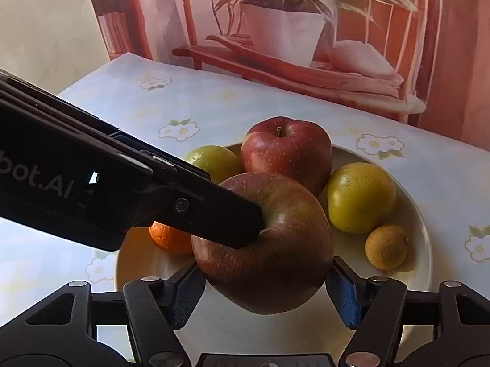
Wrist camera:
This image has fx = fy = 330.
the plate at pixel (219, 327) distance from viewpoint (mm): 183
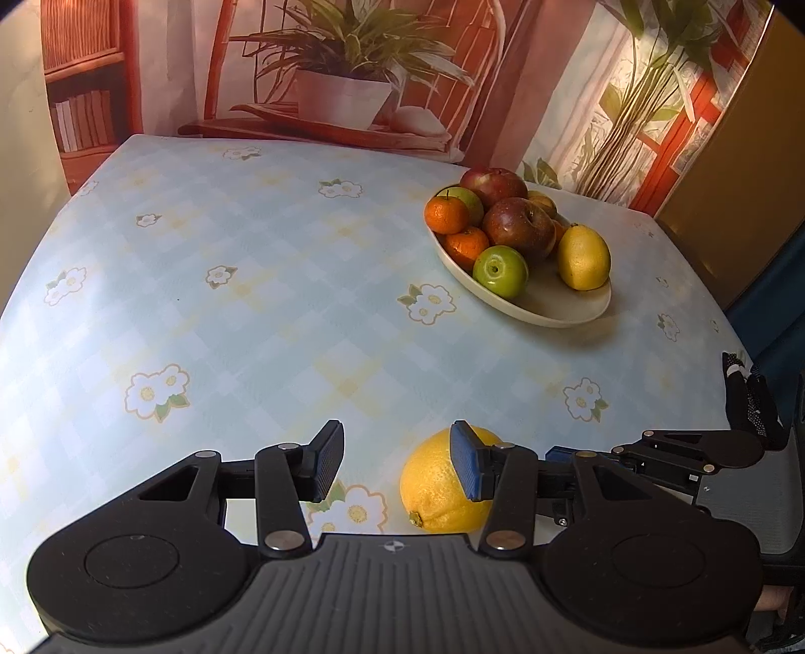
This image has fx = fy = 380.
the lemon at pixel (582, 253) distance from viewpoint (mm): 312
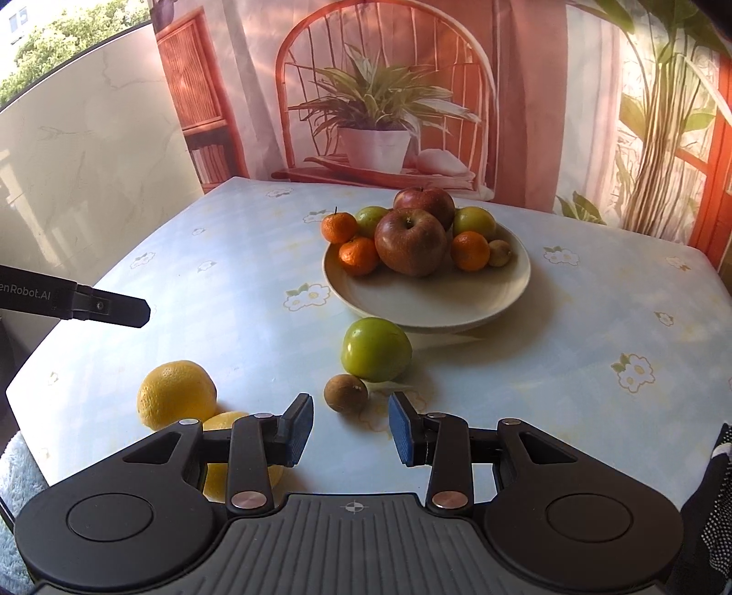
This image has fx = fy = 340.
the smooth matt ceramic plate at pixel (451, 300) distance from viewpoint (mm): 294
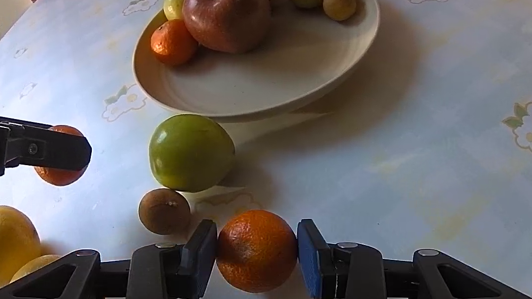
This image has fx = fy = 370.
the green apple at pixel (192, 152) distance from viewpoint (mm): 198
